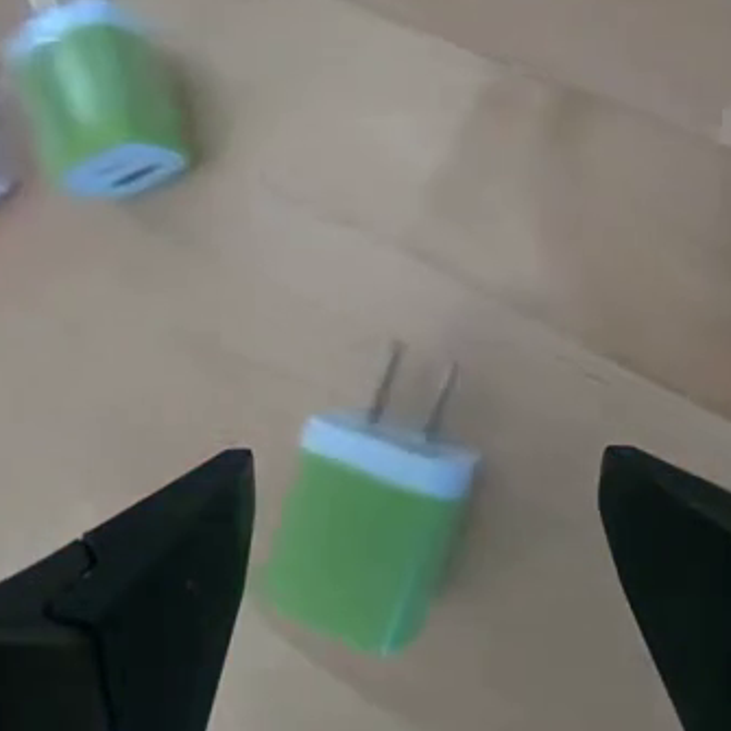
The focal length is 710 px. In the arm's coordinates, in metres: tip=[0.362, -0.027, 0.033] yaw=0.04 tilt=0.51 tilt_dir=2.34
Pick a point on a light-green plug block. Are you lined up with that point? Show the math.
Light-green plug block: at (372, 524)
Spot straight below the gripper: (494, 450)
Offset right in the picture ≈ -0.018 m
Offset up in the picture ≈ -0.011 m
Picture right, in the arm's axes = (cos(yaw), sin(yaw)) = (cos(0.04), sin(0.04)) = (0.999, 0.040)
Picture up, in the arm's axes = (-sin(yaw), cos(yaw)) = (-0.040, 0.999)
Move = offset right · picture right + offset up · picture up = -0.018 · (0.999, 0.040) + (-0.011) · (-0.040, 0.999) = (-0.018, -0.012) m
New position = tip + move = (0.362, -0.027) + (-0.018, -0.012) = (0.344, -0.039) m
Length of the move = √((-0.018)² + (-0.012)²) = 0.022 m
Lined up (within 0.02 m)? 0.022 ≥ 0.02, so no
